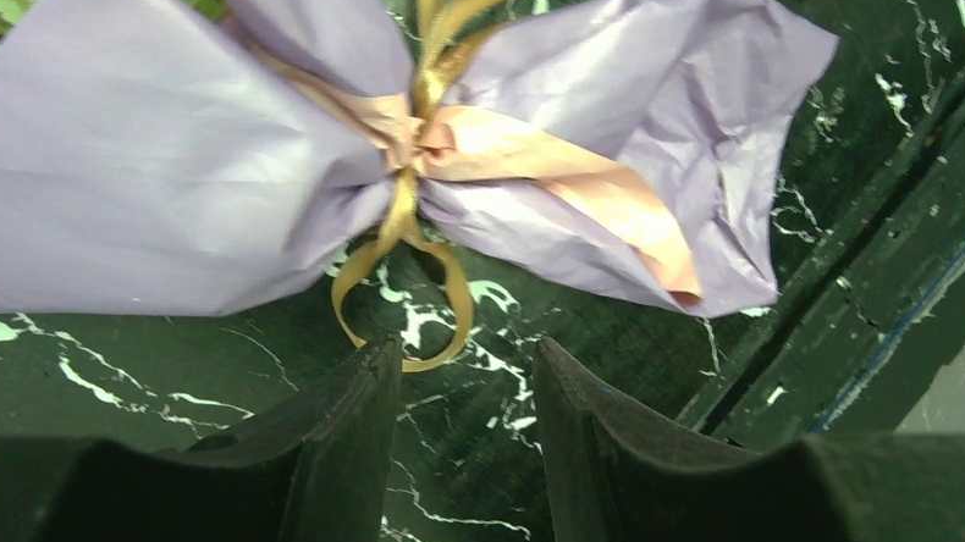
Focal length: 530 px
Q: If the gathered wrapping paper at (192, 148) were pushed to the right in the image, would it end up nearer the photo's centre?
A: yes
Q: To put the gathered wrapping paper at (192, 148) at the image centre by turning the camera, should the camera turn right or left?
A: left
